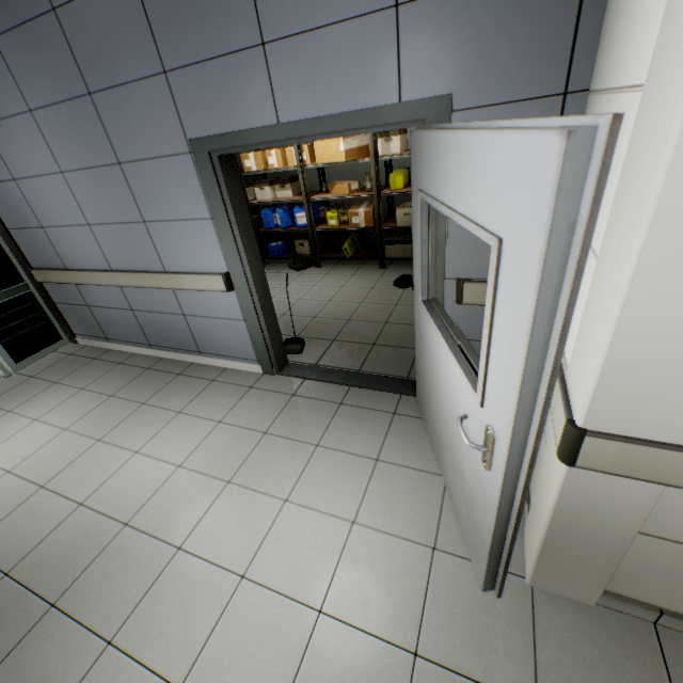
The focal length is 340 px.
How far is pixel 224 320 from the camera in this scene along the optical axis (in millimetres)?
3494

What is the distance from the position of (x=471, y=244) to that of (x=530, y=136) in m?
1.46

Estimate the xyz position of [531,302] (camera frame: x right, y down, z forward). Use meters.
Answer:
(0.50, -0.10, 0.90)

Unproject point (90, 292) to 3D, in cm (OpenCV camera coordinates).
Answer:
(-305, -59, 414)

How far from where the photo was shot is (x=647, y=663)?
4.84 feet

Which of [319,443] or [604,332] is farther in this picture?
[319,443]

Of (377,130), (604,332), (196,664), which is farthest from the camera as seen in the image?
(377,130)

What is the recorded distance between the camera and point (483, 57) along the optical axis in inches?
67.2

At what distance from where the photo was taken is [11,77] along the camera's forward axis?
113 inches

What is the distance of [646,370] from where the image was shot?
3.24 ft

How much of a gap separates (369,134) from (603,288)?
183 inches

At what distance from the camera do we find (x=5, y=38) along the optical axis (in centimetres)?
269

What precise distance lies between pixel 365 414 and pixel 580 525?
1.74 m

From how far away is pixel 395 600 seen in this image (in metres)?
1.79

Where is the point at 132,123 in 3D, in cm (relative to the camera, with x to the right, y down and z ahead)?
(-163, -170, 266)

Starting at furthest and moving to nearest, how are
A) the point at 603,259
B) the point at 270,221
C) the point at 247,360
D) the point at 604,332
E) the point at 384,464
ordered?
the point at 270,221, the point at 247,360, the point at 384,464, the point at 603,259, the point at 604,332

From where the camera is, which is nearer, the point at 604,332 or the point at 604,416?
the point at 604,332

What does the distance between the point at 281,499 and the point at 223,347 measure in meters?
1.92

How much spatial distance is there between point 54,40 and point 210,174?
148 cm

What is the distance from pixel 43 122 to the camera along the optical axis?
118 inches

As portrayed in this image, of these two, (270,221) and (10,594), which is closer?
(10,594)

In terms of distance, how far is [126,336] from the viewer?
4367 millimetres

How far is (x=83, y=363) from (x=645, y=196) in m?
5.44
